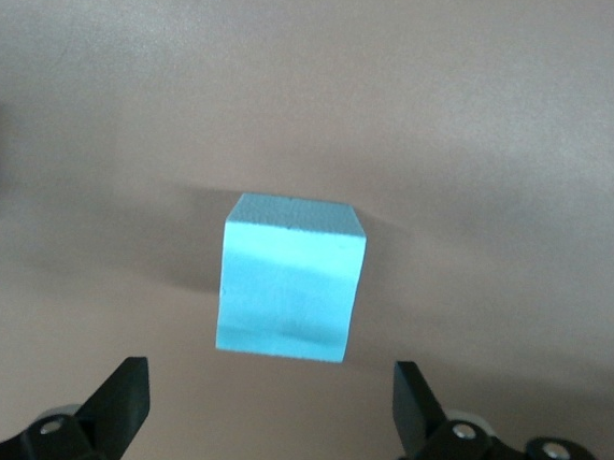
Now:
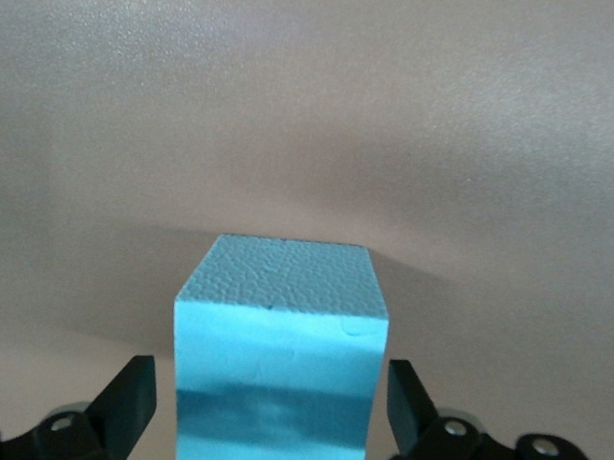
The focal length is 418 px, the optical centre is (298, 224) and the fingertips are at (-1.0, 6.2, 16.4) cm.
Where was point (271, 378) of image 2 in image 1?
[286, 278]
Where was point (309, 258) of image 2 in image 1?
[310, 208]
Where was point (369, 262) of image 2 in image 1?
[353, 212]
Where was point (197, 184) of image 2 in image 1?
[228, 154]
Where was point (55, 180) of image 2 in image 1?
[120, 147]
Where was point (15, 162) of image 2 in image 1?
[90, 133]
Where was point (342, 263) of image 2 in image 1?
[334, 211]
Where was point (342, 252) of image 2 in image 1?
[334, 206]
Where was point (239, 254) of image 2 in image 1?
[260, 203]
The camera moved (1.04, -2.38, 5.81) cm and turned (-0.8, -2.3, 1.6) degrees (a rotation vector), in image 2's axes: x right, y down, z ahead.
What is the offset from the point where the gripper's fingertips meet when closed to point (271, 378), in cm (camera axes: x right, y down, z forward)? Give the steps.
Same point in image 1: (286, 278)
Lens distortion: small
Without the rotation = (286, 278) rotated by (0.8, 2.3, -1.6) degrees = (304, 272)
Shift in y = 272 - 378 = -106 px
Pixels from centre = 272 - 224 = 48 px
Depth = (focal length * move down - pixels from centre * move ahead) / shift = (418 * (-2.38) - 48 * 5.81) / (-106) = (-994.84 - 278.88) / (-106) = -1273.72 / (-106) = 12.0 cm
Right of the camera = (x - centre x) * depth / focal length = (271 - 298) * 12.0 / 418 = -0.8 cm
Down from the camera = (y - centre y) * depth / focal length = (378 - 224) * 12.0 / 418 = 4.4 cm
From the fingertips = (right, down, depth) - fingertips = (-0.8, 4.4, 12.0) - (-1.0, 6.2, 16.4) = (0.2, -1.8, -4.4) cm
Would closing now pinch that exact spot? no
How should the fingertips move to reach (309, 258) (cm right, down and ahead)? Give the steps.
Same point in image 1: (310, 208)
Lens distortion: small
Without the rotation = (310, 208) rotated by (0.8, 2.3, -1.6) degrees = (326, 202)
Shift in y = 202 - 258 = -56 px
Pixels from centre = 202 - 224 = -22 px
Depth = (focal length * move down - pixels from centre * move ahead) / shift = (418 * (-2.38) - (-22) * 5.81) / (-56) = (-994.84 - (-127.82)) / (-56) = -867.02 / (-56) = 15.5 cm
Right of the camera = (x - centre x) * depth / focal length = (309 - 298) * 15.5 / 418 = 0.4 cm
Down from the camera = (y - centre y) * depth / focal length = (258 - 224) * 15.5 / 418 = 1.3 cm
From the fingertips = (right, down, depth) - fingertips = (0.4, 1.3, 15.5) - (-1.0, 6.2, 16.4) = (1.4, -4.9, -0.9) cm
Would closing now pinch that exact spot? no
